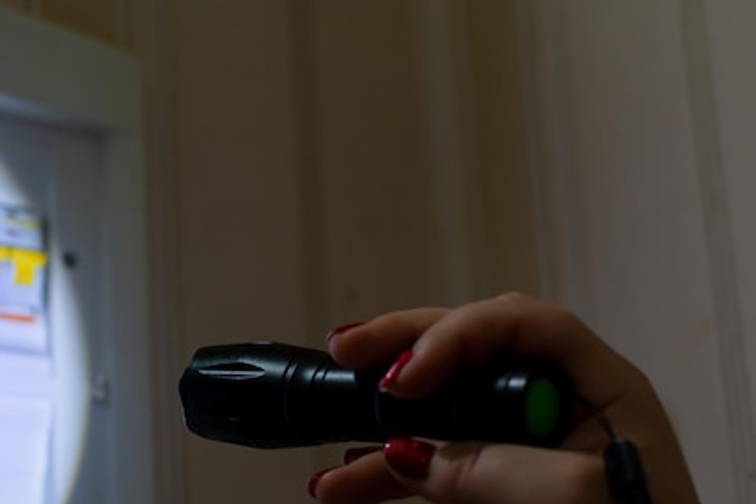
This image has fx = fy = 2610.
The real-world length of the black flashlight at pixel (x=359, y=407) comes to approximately 12 cm.
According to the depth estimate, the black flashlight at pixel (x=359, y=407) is 80 cm from the camera.
